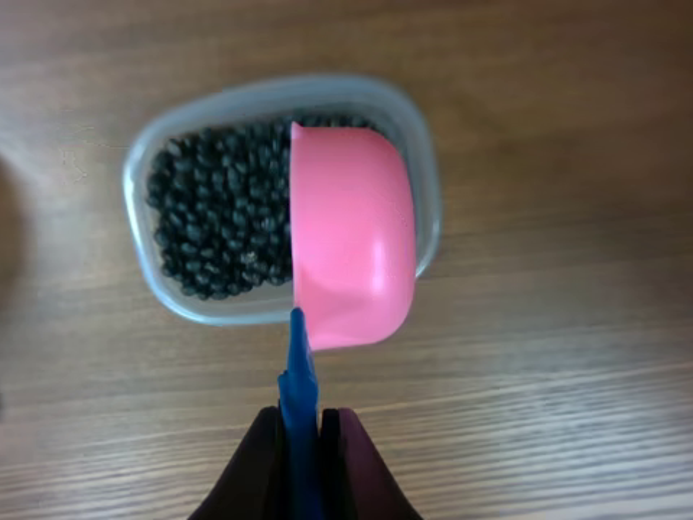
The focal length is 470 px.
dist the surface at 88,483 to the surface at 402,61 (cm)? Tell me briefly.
Approximately 38.1 cm.
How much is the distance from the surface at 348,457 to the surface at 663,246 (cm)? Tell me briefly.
Estimated: 34.1 cm.
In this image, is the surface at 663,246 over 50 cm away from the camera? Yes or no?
No.
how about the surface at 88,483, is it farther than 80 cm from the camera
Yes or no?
No.
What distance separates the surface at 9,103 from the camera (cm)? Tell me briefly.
Roughly 28.7 cm.
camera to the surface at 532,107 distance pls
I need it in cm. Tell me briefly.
31.0 cm or so.
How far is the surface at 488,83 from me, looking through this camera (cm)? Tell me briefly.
Roughly 30.5 cm.
